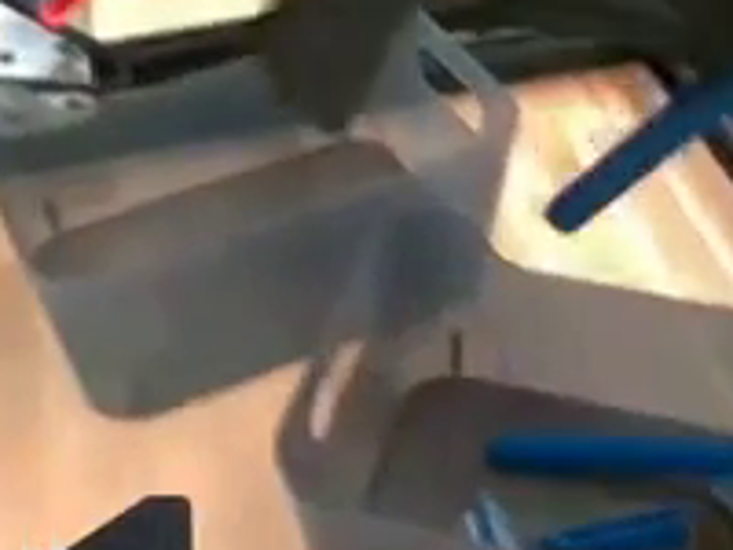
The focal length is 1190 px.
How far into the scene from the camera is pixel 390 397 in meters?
0.448

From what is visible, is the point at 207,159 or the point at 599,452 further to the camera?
the point at 207,159

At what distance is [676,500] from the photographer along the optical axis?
0.420 m

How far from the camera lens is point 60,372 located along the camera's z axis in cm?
48.4

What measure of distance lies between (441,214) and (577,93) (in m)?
0.213

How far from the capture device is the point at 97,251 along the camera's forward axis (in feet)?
1.751

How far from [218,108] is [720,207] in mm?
233

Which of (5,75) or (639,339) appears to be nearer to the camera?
(639,339)

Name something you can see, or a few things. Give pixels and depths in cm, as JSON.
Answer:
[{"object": "grey tray", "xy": [599, 529], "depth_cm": 41.0}]

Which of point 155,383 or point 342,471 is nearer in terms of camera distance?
point 342,471

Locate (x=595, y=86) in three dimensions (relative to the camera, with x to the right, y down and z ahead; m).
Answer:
(0.117, -0.095, 0.618)

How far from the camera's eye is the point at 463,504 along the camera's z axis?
0.425 metres

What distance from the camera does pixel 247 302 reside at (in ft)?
1.449

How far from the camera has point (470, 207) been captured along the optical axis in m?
0.441

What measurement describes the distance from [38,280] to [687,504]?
0.240 meters

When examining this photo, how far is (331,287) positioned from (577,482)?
0.117 meters

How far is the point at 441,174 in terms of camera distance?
1.450ft

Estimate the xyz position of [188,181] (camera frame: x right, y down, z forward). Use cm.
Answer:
(-8.4, -4.4, 56.8)
